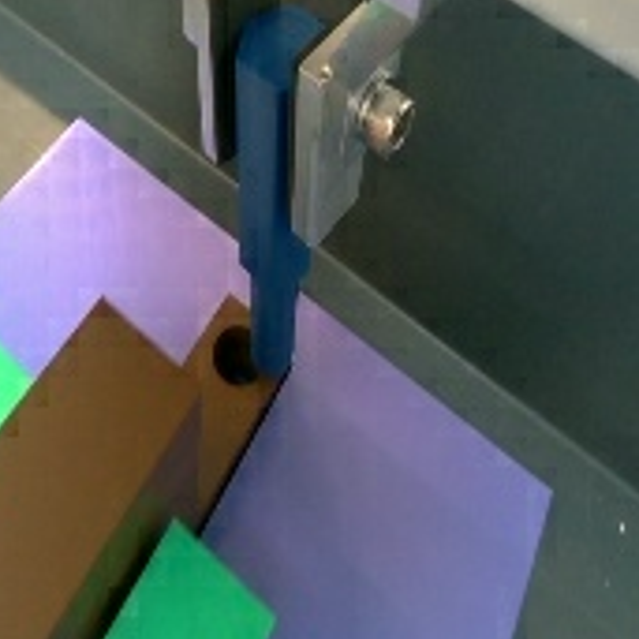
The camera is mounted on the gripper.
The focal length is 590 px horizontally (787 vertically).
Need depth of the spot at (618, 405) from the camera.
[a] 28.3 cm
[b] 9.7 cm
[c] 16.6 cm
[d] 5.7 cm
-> [a]
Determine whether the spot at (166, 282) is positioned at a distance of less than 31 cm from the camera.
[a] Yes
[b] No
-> [a]
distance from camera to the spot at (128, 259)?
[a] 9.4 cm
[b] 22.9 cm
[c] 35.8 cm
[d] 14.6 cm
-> [b]
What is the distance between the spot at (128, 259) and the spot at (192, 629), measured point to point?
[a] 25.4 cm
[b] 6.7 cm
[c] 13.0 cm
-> [c]
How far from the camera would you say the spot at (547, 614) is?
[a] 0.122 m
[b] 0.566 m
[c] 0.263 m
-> [c]
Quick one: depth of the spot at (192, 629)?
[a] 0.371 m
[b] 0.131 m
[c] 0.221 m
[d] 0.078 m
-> [b]
